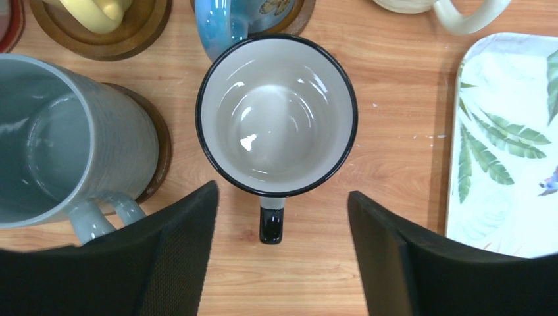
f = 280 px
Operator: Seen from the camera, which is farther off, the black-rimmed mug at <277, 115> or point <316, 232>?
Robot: point <316, 232>
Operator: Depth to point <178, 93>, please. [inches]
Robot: 9.7 inches
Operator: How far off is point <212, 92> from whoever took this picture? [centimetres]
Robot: 15.4 centimetres
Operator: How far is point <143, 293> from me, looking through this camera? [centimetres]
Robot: 7.4 centimetres
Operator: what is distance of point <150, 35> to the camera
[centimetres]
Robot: 23.5 centimetres
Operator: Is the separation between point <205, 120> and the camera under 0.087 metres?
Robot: no
